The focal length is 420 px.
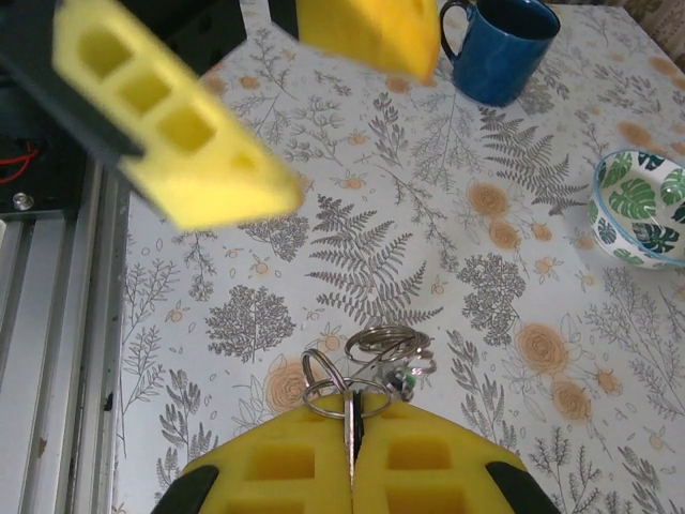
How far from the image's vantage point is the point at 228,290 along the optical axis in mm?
316

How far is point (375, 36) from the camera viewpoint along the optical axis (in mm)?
128

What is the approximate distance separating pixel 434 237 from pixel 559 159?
191 mm

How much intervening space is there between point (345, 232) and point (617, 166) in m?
0.262

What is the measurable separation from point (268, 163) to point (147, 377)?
237mm

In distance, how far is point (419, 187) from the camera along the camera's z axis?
39.6 centimetres

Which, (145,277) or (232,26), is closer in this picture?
(232,26)

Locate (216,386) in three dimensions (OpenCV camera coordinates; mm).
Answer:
(-87, 87, 280)

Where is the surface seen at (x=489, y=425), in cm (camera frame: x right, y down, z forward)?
(10.1, 11.8, 29.0)

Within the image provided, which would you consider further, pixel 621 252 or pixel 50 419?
pixel 621 252

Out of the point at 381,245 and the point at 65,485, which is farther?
the point at 381,245

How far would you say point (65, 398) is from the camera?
10.43 inches

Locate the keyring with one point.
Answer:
(369, 359)

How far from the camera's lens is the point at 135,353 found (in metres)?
0.283

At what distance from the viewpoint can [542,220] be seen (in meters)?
0.397

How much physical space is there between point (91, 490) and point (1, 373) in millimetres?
99

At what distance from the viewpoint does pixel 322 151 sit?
0.404 m

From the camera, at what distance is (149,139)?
3.53 inches
